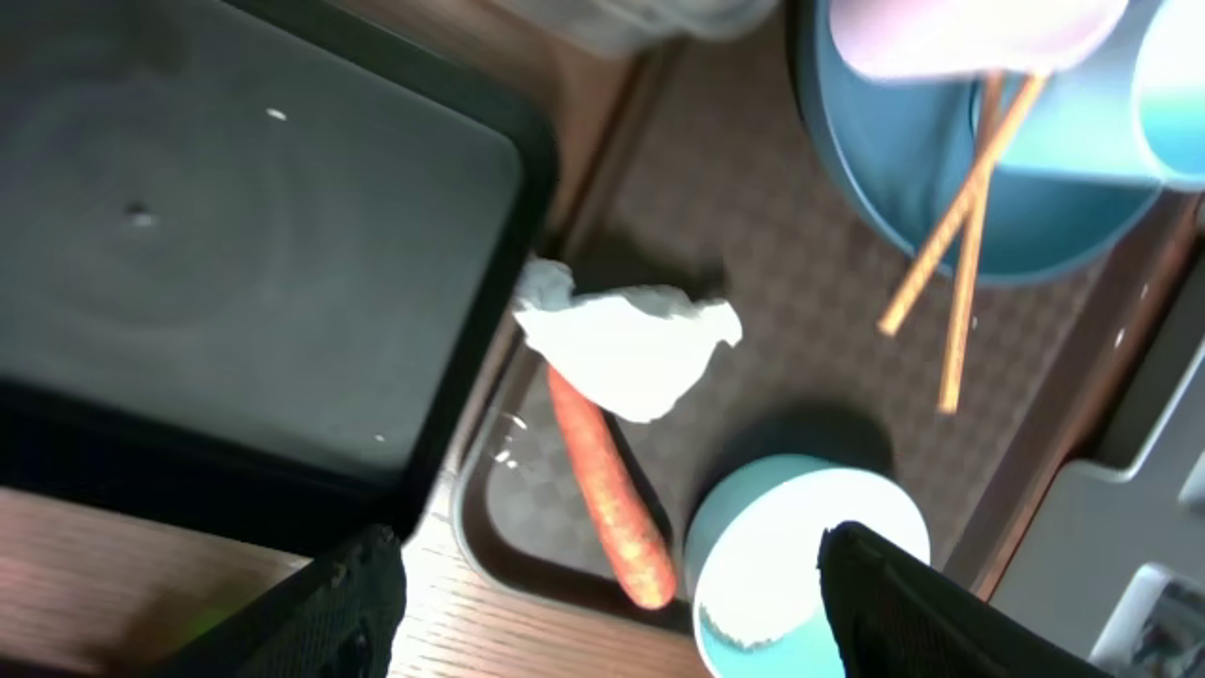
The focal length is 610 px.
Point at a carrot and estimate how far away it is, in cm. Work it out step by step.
Location: (633, 545)
Opposite edges: (584, 497), (629, 476)
Size in pixels = sqrt((629 - 584)^2 + (497 - 476)^2) = 50 px
Physical size ≈ 2.2 cm
Distance = focal length * physical size / size in pixels = 610 * 2.2 / 50 = 26.8 cm
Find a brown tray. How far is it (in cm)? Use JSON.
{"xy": [712, 191], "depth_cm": 27.6}
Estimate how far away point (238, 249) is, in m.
0.235
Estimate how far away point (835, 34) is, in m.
0.260
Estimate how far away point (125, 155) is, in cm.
22.0
